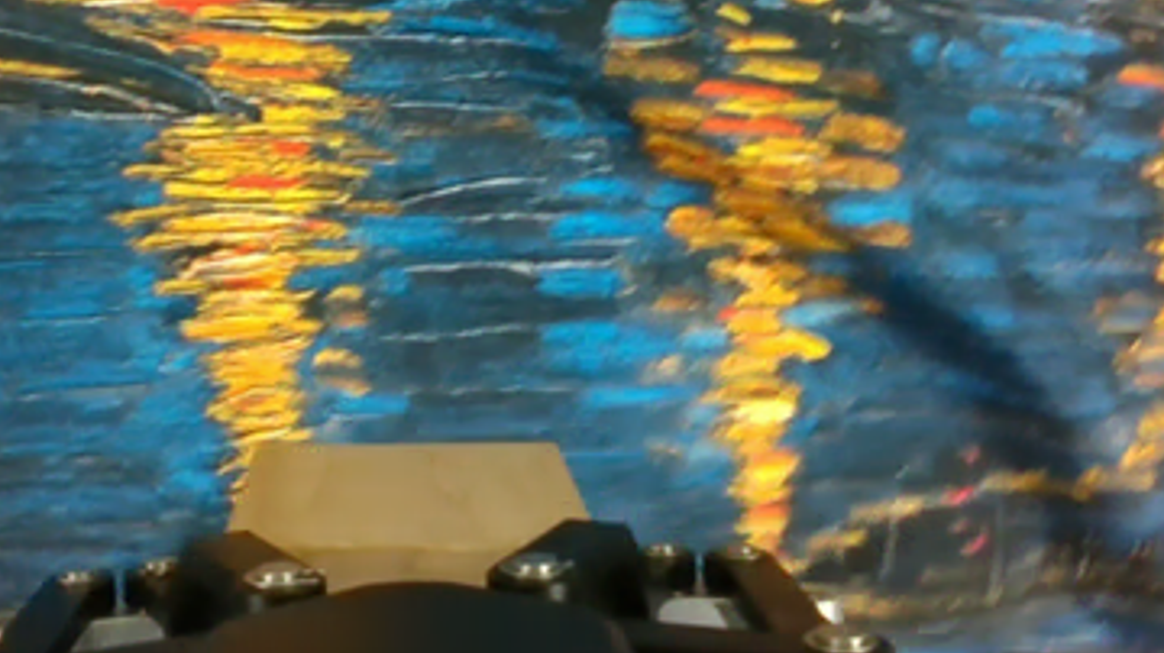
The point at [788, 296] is 0.000 metres above the table.
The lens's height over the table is 0.389 metres.
